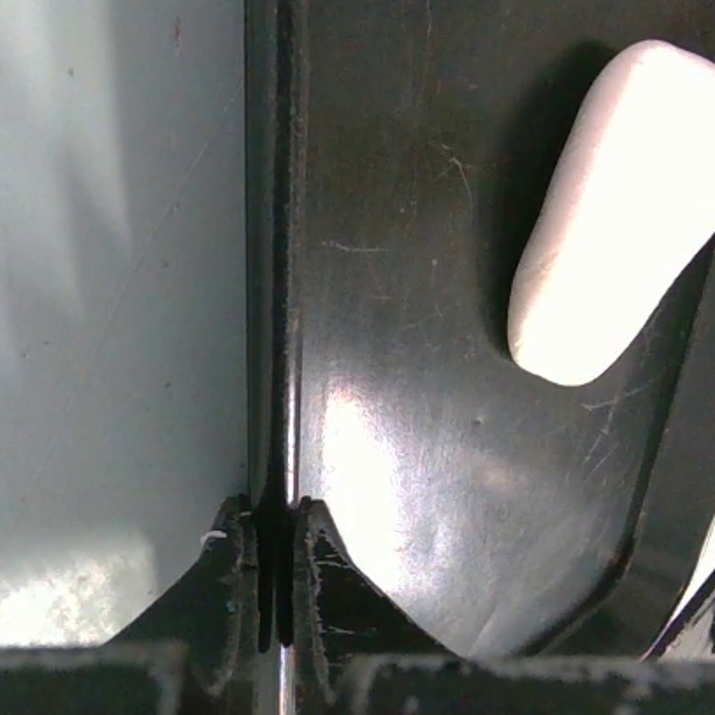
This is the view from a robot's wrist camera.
Taking the white dough as reference, does the black tray near (x=519, y=492) lie to the right or left of it in the picture?
[1] right
[2] left
[2] left
Starting from the white dough, which way in the image do you go to reach the black tray near (x=519, y=492): up or down?
[1] down
[2] up
[1] down
